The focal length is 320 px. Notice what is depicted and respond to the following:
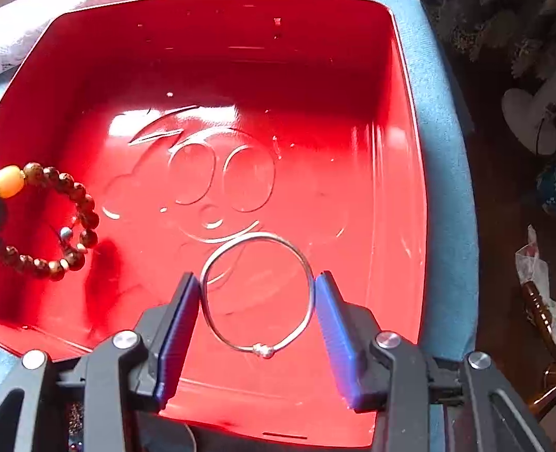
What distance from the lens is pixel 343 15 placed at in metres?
0.165

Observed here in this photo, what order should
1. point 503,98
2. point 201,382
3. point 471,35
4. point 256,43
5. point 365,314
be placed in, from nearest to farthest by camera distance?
1. point 365,314
2. point 201,382
3. point 256,43
4. point 471,35
5. point 503,98

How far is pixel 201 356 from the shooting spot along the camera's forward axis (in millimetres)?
165

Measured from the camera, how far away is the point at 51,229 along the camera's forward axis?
7.24 inches

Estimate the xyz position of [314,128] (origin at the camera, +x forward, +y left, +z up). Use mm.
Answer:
(204, -25, 65)

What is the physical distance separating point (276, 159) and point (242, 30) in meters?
0.096

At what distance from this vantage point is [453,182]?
7.50 inches

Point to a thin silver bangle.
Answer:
(266, 351)

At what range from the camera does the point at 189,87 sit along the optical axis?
21.5 cm

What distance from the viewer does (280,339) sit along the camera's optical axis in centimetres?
17.0

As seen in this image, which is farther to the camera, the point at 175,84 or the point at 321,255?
the point at 175,84

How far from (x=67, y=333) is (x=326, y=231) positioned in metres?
0.177

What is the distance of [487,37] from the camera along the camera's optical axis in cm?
69.1

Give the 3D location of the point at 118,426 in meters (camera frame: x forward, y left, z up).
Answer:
(0.050, 0.031, -0.042)

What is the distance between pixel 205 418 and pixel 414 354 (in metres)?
0.080

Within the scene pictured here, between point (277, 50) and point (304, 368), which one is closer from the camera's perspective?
point (304, 368)

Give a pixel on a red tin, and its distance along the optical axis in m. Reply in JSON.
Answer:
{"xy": [409, 122], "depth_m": 0.134}

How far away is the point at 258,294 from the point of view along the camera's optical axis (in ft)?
0.577

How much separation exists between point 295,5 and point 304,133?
8.6cm
